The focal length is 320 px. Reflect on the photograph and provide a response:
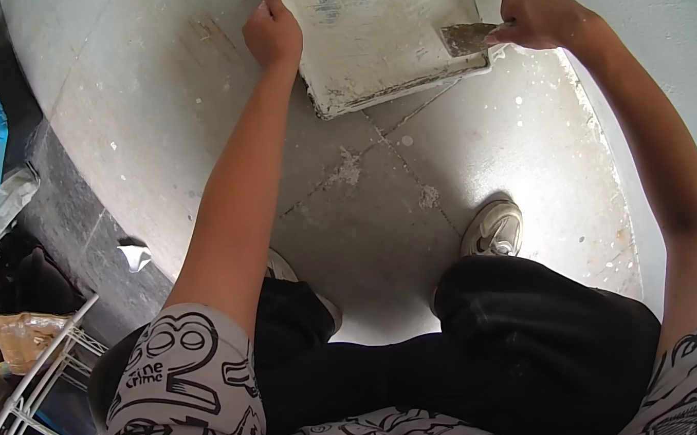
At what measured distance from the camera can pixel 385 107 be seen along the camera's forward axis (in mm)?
480

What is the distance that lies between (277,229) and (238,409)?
43.1 cm

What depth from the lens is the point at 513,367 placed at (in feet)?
0.636

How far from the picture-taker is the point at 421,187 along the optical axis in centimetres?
53.5

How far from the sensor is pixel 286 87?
0.367 m

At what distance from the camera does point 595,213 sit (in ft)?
1.769

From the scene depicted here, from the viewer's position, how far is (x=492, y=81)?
1.458 ft

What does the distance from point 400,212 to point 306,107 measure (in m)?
0.243

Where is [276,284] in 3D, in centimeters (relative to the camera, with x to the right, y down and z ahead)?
(-12.7, 12.1, 54.4)

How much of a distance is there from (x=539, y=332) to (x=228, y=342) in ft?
0.756

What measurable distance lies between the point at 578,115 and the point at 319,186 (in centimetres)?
50.7

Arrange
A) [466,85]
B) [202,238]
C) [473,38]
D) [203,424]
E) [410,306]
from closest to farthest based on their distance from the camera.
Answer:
[203,424] < [202,238] < [473,38] < [466,85] < [410,306]

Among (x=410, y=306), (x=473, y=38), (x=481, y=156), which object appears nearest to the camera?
(x=473, y=38)

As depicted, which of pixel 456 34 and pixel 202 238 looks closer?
pixel 202 238

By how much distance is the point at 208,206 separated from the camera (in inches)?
11.49

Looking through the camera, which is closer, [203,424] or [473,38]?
[203,424]

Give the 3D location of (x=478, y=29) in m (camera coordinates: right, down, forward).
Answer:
(0.174, -0.250, 0.342)

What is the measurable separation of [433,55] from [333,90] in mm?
163

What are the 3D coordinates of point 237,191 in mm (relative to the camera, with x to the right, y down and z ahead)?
(-109, -24, 299)

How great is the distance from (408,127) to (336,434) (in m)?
0.440

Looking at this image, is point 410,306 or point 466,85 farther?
point 410,306

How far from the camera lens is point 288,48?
1.168 feet

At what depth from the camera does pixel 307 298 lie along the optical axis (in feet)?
1.922
